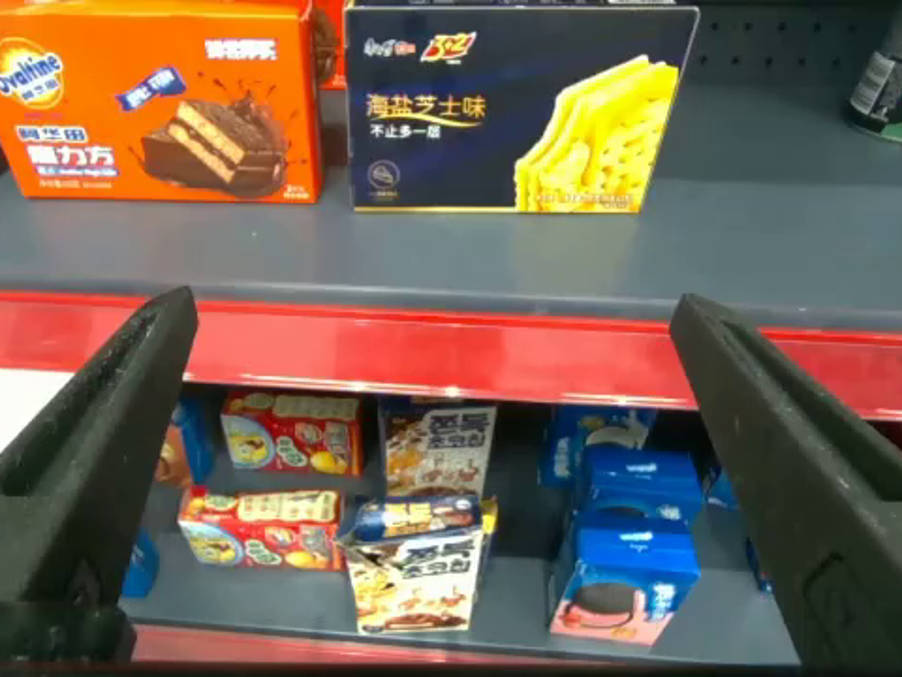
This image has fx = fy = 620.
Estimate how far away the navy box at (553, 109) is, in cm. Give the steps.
Real size ~ 15.8 cm
Edge pixels: (350, 109), (668, 109)
Size in the image = 668 - 350 = 318 px
Depth = focal length * real size / size in the image = 620 * 15.8 / 318 = 30.8 cm
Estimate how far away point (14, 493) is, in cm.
8.1
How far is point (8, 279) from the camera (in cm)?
30.4
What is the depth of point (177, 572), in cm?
61.8
